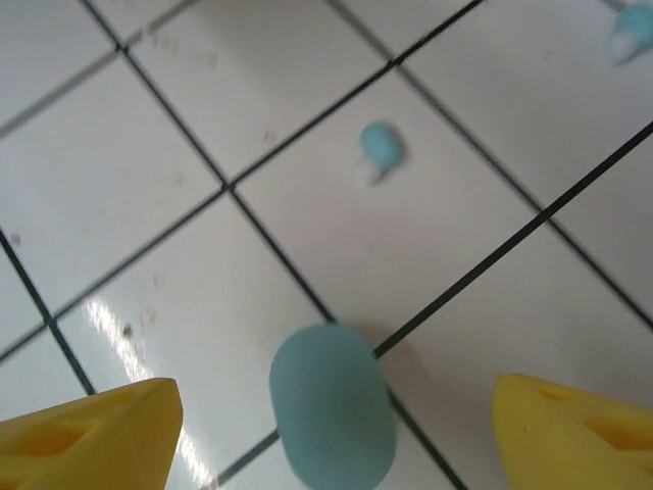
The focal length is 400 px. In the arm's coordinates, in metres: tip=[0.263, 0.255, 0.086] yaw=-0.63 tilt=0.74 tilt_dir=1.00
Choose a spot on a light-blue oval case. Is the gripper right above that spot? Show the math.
Light-blue oval case: at (328, 385)
Spot straight below the gripper: (343, 385)
Error right in the picture ≈ -0.006 m
Error up in the picture ≈ 0.001 m
Picture right, in the arm's axes = (cos(yaw), sin(yaw)) = (cos(-0.63), sin(-0.63)) = (0.808, -0.589)
Picture up, in the arm's axes = (-sin(yaw), cos(yaw)) = (0.589, 0.808)
Move = error right × picture right + error up × picture up = -0.006 × (0.808, -0.589) + 0.001 × (0.589, 0.808) = (-0.004, 0.004) m
Target = tip + move = (0.263, 0.255) + (-0.004, 0.004) = (0.259, 0.259) m
Distance to move = √((-0.004)² + 0.004²) = 0.006 m
Lined up (within 0.02 m)? 0.006 < 0.02, so yes
